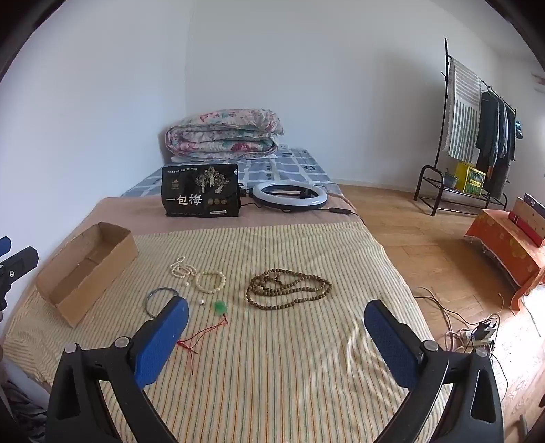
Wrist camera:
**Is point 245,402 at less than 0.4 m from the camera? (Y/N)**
Y

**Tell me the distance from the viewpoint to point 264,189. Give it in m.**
0.755 m

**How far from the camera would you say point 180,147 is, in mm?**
1197 mm

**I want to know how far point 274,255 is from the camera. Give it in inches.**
17.5 in

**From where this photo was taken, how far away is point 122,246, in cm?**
37.1 cm

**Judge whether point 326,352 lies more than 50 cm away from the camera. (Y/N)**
N

